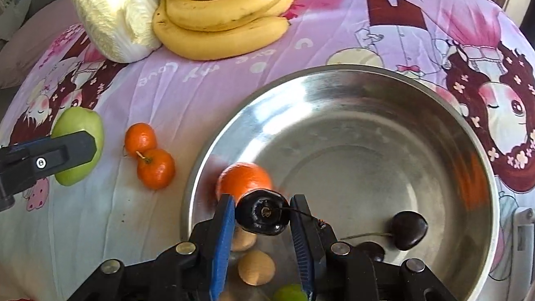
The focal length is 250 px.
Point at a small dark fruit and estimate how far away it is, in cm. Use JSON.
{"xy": [374, 249], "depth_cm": 13.7}
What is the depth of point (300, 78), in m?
0.204
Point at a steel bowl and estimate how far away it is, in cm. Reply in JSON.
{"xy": [372, 146], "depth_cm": 19.5}
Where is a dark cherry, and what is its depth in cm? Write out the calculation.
Pixel: (260, 213)
Endpoints: (259, 234), (265, 189)
Size in pixels = √((265 − 259)² + (234 − 189)²) = 45 px
Real size ≈ 2.2 cm
Distance = focal length × real size / size in pixels = 250 × 2.2 / 45 = 12.2 cm
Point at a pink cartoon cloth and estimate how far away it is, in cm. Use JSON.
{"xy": [449, 38], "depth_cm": 22.8}
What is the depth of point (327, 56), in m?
0.245
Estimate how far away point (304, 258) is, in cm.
8.0
